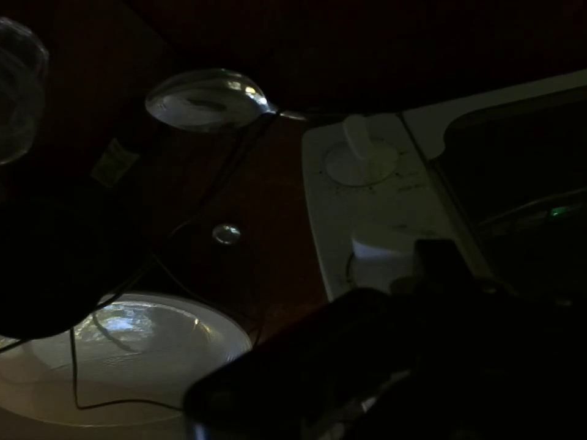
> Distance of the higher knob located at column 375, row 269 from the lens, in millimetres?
191 millimetres.
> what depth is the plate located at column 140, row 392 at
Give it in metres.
0.439 metres.
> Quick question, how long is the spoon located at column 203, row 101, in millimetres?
64 millimetres.
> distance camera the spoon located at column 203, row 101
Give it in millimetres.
245 millimetres.
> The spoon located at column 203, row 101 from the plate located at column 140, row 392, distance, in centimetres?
32.8 centimetres.
